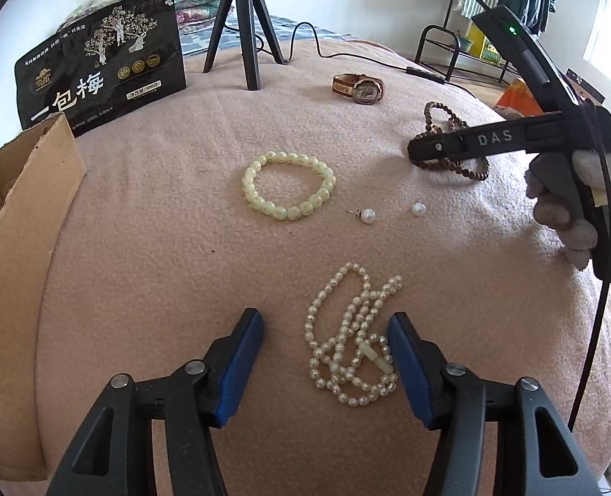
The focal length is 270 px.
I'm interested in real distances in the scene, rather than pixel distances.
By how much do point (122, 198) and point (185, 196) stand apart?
0.179 ft

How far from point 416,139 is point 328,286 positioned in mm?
142

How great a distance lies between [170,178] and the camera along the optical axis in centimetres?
16.9

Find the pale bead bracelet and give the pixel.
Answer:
[289, 186]

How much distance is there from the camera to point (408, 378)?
0.081 metres

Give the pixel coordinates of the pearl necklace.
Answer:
(352,343)

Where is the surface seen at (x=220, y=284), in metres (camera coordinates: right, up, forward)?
(-0.041, -0.018, 0.125)

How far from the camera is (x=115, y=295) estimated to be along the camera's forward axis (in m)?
0.116

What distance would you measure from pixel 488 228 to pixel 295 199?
0.136 meters

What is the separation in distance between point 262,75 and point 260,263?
293 millimetres

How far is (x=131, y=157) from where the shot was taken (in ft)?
0.612

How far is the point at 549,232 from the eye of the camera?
16.2 centimetres

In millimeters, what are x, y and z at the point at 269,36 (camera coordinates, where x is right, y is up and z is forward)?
(-58, 307, 298)

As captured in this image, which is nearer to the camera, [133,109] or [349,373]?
[349,373]

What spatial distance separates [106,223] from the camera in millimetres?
144

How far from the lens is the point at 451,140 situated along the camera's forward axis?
0.138 metres

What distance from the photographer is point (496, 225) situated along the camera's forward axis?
16.1 cm

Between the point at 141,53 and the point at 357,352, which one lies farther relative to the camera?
the point at 141,53

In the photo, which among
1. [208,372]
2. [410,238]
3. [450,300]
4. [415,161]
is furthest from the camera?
[415,161]

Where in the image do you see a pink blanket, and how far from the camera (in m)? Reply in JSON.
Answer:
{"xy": [148, 243], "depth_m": 0.137}
